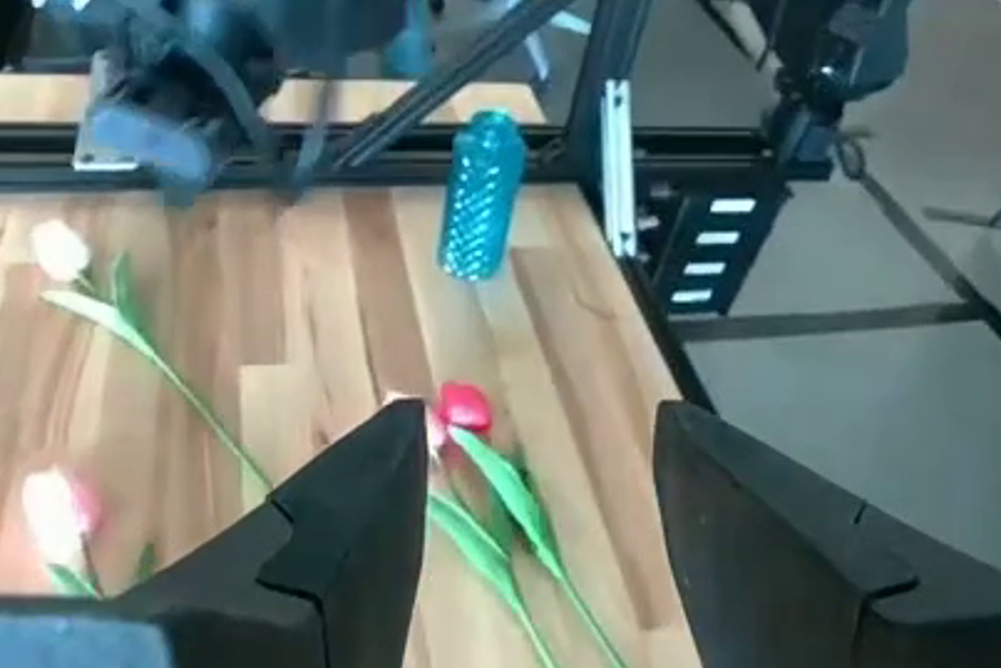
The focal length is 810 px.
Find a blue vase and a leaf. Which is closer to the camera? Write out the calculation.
Blue vase: pixel (490, 147), depth ≈ 58.5 cm
Leaf: pixel (498, 468), depth ≈ 50.0 cm
Depths: 50.0 < 58.5
Closer to the camera: leaf
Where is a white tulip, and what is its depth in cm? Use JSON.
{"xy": [60, 249], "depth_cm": 58.4}
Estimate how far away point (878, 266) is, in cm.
216.2
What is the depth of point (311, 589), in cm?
5.9
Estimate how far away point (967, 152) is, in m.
2.69
